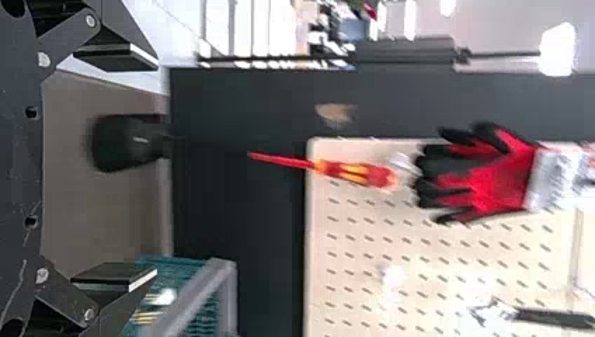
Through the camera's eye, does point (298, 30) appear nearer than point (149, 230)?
No

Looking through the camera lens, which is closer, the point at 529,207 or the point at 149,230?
the point at 529,207

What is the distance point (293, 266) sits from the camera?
585 millimetres

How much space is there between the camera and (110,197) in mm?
459

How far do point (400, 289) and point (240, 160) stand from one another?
14.36 inches

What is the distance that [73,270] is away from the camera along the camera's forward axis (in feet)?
1.277

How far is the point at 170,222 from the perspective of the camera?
0.629 m

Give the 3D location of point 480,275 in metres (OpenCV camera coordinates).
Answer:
(0.282, 0.168, 0.465)

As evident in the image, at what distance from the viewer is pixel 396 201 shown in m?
0.500

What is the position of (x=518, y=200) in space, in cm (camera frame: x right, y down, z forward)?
(26.7, 4.0, 36.4)

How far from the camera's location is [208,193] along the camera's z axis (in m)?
0.608

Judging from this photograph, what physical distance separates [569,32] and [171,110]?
5.224 m

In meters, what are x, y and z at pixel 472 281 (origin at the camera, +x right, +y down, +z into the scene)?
(0.270, 0.177, 0.467)

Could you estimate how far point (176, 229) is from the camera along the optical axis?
626 millimetres

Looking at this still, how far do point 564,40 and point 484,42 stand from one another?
0.861 m

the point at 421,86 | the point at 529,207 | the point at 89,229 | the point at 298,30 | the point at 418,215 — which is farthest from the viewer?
the point at 298,30

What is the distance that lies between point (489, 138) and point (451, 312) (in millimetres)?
287

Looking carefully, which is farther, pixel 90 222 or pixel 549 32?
pixel 549 32

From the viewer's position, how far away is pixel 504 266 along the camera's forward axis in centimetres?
46.0

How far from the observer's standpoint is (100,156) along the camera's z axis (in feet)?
1.422

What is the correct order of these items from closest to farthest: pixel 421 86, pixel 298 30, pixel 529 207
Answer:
pixel 529 207
pixel 421 86
pixel 298 30

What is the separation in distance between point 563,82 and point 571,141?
0.337 feet

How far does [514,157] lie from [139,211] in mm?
571
